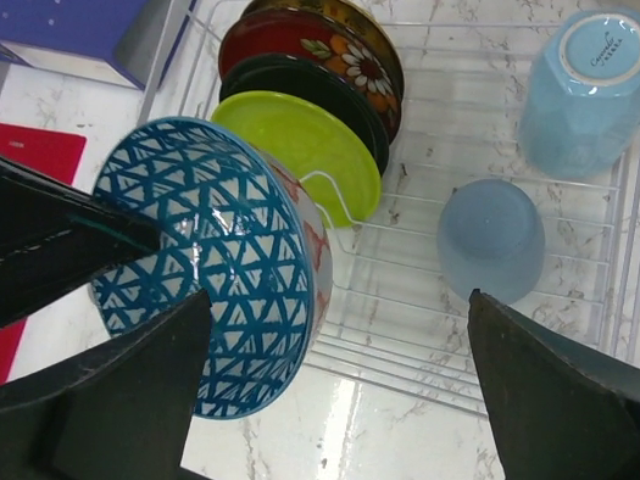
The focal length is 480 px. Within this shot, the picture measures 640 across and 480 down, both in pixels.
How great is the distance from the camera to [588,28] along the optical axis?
0.884 feet

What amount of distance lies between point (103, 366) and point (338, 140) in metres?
0.274

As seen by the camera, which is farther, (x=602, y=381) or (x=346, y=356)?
(x=346, y=356)

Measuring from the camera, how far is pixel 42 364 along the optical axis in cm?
54.8

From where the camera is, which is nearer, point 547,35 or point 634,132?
point 634,132

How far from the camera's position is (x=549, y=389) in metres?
0.089

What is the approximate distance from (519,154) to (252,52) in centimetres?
23.5

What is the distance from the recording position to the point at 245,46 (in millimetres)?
367

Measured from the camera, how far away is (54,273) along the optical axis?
19.3cm

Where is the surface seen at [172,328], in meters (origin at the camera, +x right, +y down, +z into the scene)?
(-0.036, 0.022, 0.119)

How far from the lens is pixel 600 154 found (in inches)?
12.15

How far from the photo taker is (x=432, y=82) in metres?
0.441

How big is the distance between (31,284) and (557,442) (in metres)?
0.186

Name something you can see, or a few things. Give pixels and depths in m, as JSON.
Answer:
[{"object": "lime-green plate", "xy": [304, 151], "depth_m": 0.365}, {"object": "blue patterned bowl", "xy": [218, 266], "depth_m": 0.233}]

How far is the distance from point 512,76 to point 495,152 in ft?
0.241

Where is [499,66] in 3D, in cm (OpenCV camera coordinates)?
(16.2, -15.7, 42.0)

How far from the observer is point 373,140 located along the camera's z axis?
368 mm

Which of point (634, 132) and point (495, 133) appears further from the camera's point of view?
point (495, 133)
